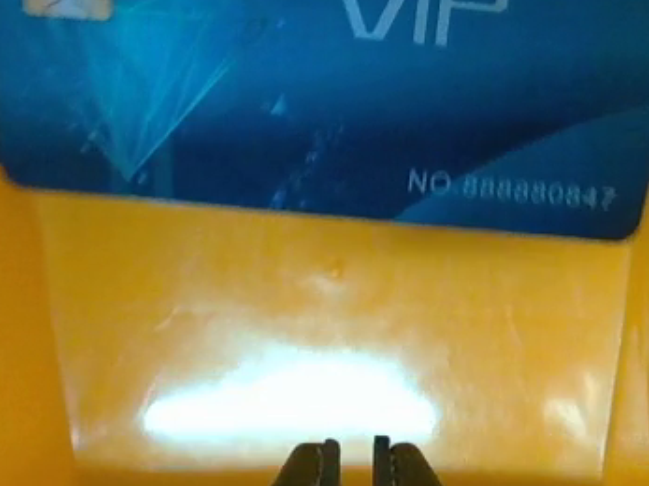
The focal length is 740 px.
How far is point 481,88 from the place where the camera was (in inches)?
3.52

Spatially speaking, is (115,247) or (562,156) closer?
(562,156)

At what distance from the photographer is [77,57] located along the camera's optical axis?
93 millimetres

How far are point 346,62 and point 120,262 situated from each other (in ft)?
0.195

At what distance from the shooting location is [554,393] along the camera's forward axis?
13.0 cm

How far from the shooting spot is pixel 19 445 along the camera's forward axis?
5.19 inches

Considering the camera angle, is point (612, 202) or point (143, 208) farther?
point (143, 208)

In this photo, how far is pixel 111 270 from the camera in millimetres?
129

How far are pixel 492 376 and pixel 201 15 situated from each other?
7.9 centimetres

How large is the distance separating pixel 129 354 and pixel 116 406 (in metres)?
0.013

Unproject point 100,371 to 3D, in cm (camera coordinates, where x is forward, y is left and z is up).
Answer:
(13.9, 4.2, -2.4)

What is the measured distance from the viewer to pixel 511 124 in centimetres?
9.1

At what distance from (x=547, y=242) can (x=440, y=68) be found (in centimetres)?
4.3

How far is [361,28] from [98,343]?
80 millimetres

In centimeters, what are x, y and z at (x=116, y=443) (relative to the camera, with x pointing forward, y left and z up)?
(14.6, 4.0, -3.9)

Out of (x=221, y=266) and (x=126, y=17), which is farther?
(x=221, y=266)

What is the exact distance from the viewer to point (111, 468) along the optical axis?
149 millimetres

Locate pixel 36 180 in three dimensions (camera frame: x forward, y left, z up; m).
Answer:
(0.100, 0.039, 0.008)

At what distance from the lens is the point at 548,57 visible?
8.7cm

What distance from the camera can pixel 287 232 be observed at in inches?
4.83
